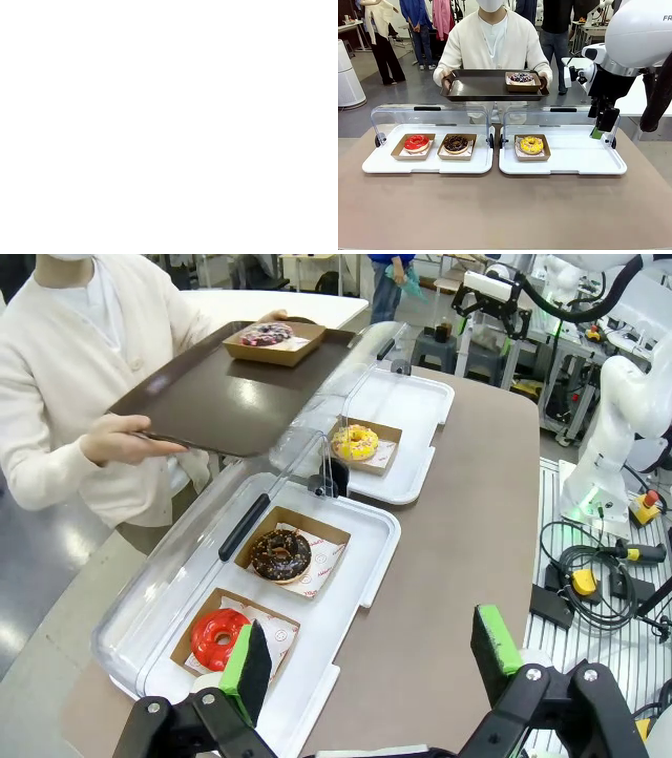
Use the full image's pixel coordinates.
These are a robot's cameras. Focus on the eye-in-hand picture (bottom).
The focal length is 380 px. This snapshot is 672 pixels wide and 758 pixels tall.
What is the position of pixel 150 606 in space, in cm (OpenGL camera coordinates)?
(-19.0, -9.8, -35.4)

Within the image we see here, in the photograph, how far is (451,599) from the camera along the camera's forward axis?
0.564 metres

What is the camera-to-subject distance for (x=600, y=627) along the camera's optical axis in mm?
634

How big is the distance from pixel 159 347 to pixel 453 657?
2.338ft

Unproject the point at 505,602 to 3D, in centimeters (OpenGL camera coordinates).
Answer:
(27.5, -14.6, -55.8)

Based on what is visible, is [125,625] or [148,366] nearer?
[125,625]

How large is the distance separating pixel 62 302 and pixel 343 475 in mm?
549

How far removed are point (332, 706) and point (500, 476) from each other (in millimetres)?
560

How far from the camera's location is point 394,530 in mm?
620

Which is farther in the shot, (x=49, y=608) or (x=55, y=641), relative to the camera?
(x=49, y=608)

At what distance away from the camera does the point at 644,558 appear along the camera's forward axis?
28.60 inches

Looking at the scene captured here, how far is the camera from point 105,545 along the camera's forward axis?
165.3cm

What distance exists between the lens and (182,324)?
2.180 ft

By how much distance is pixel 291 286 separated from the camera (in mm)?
4024

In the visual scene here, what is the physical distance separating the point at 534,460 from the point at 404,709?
24.43 inches

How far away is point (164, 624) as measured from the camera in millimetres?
333

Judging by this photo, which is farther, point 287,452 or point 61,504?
point 61,504
